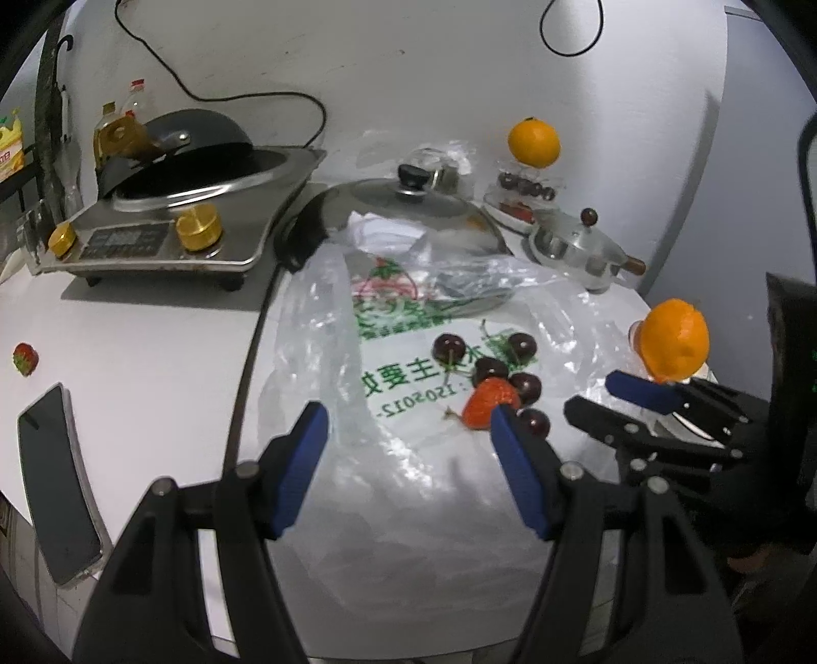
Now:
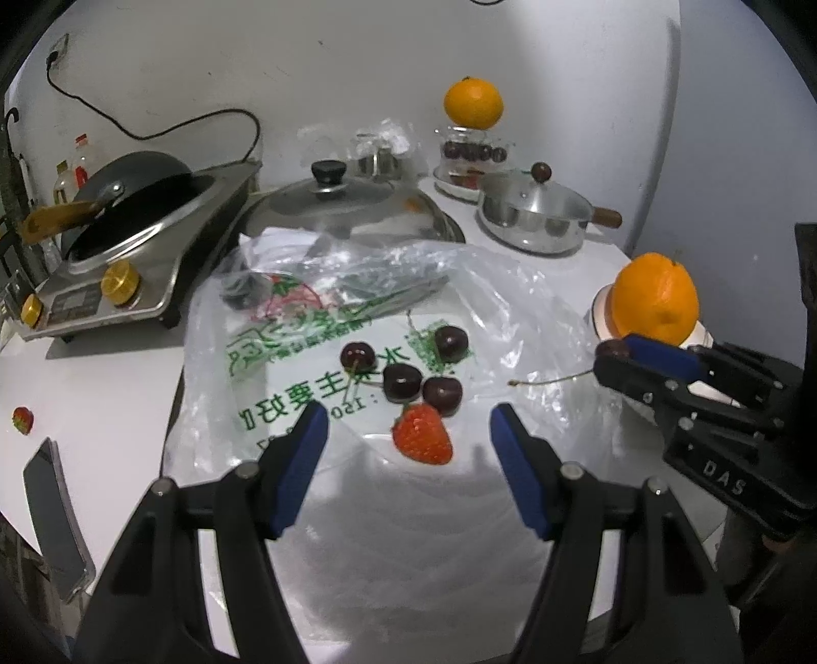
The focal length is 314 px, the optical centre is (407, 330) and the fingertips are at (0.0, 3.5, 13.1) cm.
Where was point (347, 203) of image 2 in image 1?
[423, 209]
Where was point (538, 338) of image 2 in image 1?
[596, 353]
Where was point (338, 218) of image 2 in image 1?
[422, 221]
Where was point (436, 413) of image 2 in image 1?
[521, 402]
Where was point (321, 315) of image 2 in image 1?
[412, 305]
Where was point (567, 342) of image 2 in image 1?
[618, 358]
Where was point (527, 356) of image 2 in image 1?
[586, 366]
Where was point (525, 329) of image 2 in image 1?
[585, 345]
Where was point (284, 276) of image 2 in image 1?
[389, 261]
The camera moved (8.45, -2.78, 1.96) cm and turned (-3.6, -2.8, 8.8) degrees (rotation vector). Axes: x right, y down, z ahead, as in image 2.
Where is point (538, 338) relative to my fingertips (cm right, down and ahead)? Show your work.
Same point in image 1: (596, 353)
Lens distortion: too large to triangulate
Estimated depth ~ 21.5 cm
Right of the camera ~ 9.6 cm
Down from the camera ~ 0.6 cm
From the fingertips = (right, down, depth) - fingertips = (9.6, 0.6, 21.5) - (0.0, 3.5, 13.1) = (9.6, -2.9, 8.4) cm
Between the fingers? no
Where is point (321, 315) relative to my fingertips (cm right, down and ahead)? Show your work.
Same point in image 1: (412, 305)
Lens distortion: small
With the camera's turn undone = (412, 305) rotated by (3.6, 2.8, -8.8) degrees = (422, 283)
Shift in x = 422 - 321 = 101 px
Pixels from centre = 422 - 407 = 15 px
Depth = (focal length * move right - pixels from centre * move ahead) / shift = (314 * 8.45 - 15 * 1.96) / 101 = (2653.3 - 29.4) / 101 = 2623.9 / 101 = 26.0 cm
Right of the camera ~ -7.3 cm
Down from the camera ~ -1.2 cm
From the fingertips = (right, down, depth) - fingertips = (-7.3, -1.2, 26.0) - (0.0, 3.5, 13.1) = (-7.3, -4.7, 12.9) cm
Between the fingers? no
